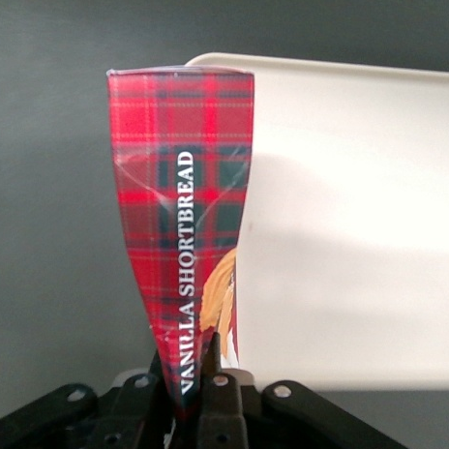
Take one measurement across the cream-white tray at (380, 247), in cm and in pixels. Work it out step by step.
Actual size ≈ 27.8 cm
Edge pixels: (355, 66), (355, 387)
Size in the image = 387 − 66 = 321 px
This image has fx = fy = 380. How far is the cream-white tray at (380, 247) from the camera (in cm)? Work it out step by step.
Depth = focal length × actual size ÷ size in the image = 380 × 27.8 ÷ 321 = 32.9 cm
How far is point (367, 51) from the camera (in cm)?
29.6
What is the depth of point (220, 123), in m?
0.100
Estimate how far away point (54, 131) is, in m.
0.286
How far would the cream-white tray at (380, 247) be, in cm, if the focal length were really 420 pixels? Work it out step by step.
Depth = focal length × actual size ÷ size in the image = 420 × 27.8 ÷ 321 = 36.4 cm
